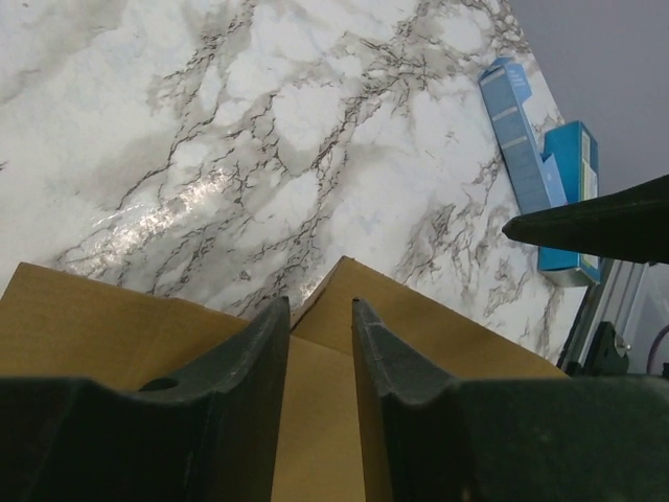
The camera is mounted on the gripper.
lateral correction for the cardboard at (66, 324): Left 8.0 centimeters.
gripper lateral delta to the box at (505, 86): Right 17.2 centimeters.
the box at (505, 86) axial distance ahead of gripper: 30.3 centimeters.
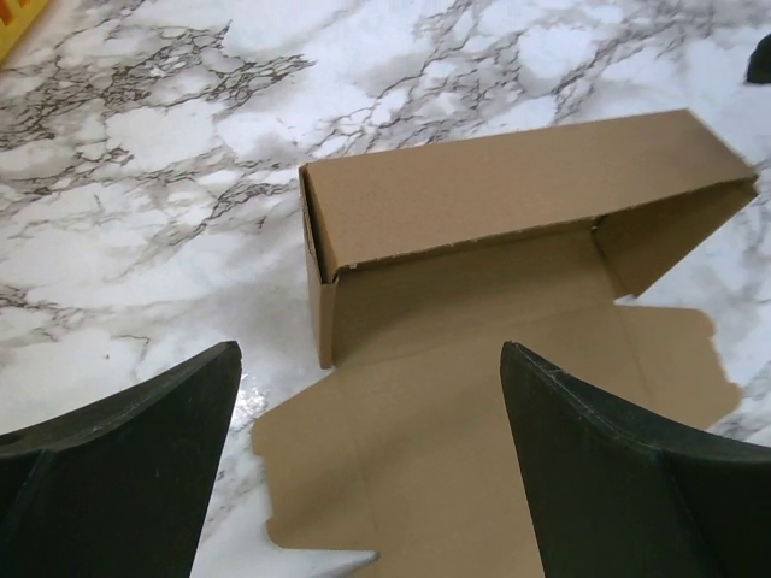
lateral correction for the cardboard at (475, 225): Right 3.7 centimeters.
the cardboard at (475, 225) axial distance ahead of gripper: 4.3 centimeters.
